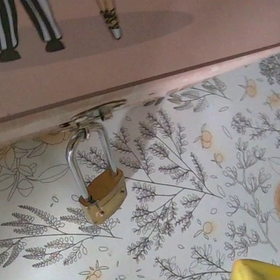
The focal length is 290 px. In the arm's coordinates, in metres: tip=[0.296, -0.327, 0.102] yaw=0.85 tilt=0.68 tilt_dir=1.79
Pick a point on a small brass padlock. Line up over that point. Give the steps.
Small brass padlock: pixel (104, 199)
Spot straight below the gripper: (42, 240)
Gap right in the image ≈ 0.030 m
Gap up in the image ≈ 0.024 m
Image right, in the arm's axes = (cos(yaw), sin(yaw)) = (cos(0.85), sin(0.85)) = (0.660, 0.751)
Image up, in the arm's axes = (-sin(yaw), cos(yaw)) = (-0.751, 0.660)
Move = gap right × image right + gap up × image up = 0.030 × (0.660, 0.751) + 0.024 × (-0.751, 0.660) = (0.002, 0.038) m
New position = tip + move = (0.296, -0.327) + (0.002, 0.038) = (0.298, -0.289) m
Length of the move = √(0.002² + 0.038²) = 0.038 m
Lined up before the move (within 0.02 m)? 0.038 ≥ 0.02, so no
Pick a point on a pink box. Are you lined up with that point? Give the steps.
Pink box: pixel (84, 56)
Spot straight below the gripper: (42, 240)
Gap right in the image ≈ -0.007 m (as if seen from straight overhead; perspective puts the point's pixel right of the landing spot)
Gap up in the image ≈ 0.071 m
Image right, in the arm's axes = (cos(yaw), sin(yaw)) = (cos(0.85), sin(0.85)) = (0.660, 0.751)
Image up, in the arm's axes = (-sin(yaw), cos(yaw)) = (-0.751, 0.660)
Move = gap right × image right + gap up × image up = -0.007 × (0.660, 0.751) + 0.071 × (-0.751, 0.660) = (-0.058, 0.042) m
New position = tip + move = (0.296, -0.327) + (-0.058, 0.042) = (0.238, -0.285) m
Length of the move = √((-0.058)² + 0.042²) = 0.072 m
Lined up (within 0.02 m)? 0.072 ≥ 0.02, so no
